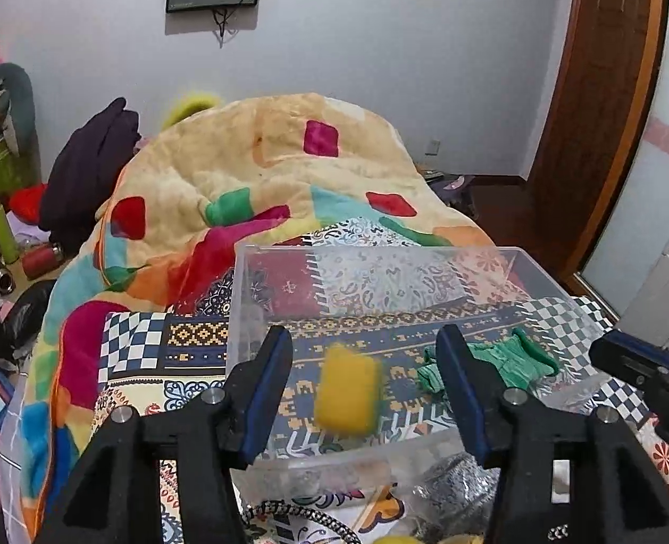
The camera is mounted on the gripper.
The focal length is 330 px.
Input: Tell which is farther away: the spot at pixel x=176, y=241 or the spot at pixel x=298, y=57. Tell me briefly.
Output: The spot at pixel x=298, y=57 is the more distant one.
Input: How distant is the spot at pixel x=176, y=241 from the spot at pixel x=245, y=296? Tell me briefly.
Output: ~0.428 m
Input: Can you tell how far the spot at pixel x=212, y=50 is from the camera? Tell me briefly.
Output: The spot at pixel x=212, y=50 sits about 1.106 m away.
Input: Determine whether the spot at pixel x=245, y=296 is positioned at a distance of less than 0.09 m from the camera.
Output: No.
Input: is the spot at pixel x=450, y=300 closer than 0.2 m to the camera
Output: No.
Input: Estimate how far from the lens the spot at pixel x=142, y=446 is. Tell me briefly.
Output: Maybe 0.065 m.
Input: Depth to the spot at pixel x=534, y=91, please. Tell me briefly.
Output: Estimated at 1.634 m.
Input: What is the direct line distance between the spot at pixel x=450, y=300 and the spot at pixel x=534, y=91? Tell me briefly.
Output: 2.171 m
